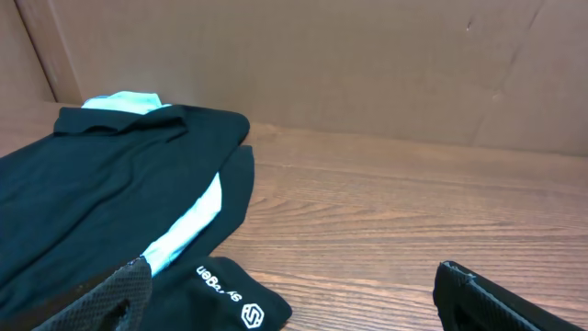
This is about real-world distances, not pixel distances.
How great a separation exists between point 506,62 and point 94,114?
28.45 inches

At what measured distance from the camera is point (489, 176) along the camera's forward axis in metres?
0.509

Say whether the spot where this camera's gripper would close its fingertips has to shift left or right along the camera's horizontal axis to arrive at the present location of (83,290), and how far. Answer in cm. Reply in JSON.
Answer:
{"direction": "left", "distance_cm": 4.8}

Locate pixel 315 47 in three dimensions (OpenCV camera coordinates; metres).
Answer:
(0.036, -0.210, 0.527)

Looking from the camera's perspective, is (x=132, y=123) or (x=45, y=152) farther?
(x=132, y=123)

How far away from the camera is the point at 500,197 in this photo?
1.489 ft

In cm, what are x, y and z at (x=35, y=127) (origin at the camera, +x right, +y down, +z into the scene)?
(-45.5, -6.8, 51.8)

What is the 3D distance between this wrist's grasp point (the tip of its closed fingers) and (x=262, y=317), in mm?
166

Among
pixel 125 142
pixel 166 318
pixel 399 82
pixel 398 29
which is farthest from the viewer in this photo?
pixel 399 82

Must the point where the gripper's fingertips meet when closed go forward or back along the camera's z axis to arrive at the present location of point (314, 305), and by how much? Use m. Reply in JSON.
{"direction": "forward", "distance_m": 0.175}

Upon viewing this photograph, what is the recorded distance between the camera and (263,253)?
1.047 ft

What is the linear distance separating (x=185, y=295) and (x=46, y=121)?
20.12 inches

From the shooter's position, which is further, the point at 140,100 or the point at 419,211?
the point at 140,100

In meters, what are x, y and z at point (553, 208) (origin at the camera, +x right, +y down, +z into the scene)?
(0.386, 0.063, 0.441)

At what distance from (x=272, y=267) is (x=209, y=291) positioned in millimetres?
77

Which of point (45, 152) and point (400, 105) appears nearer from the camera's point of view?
point (45, 152)

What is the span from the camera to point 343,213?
15.29 inches

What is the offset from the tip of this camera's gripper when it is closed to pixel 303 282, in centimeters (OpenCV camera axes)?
(0.9, 8.0, 19.6)

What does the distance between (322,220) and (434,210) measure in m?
0.163

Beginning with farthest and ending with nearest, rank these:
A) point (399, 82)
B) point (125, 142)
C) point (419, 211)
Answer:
point (399, 82)
point (125, 142)
point (419, 211)

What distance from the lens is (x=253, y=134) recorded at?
0.570 m

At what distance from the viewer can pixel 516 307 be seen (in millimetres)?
64

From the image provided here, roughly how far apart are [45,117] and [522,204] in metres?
0.833

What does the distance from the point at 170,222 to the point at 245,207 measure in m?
0.094

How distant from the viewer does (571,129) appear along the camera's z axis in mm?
591

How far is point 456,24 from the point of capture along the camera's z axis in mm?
492

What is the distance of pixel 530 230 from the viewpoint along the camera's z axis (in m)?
0.391
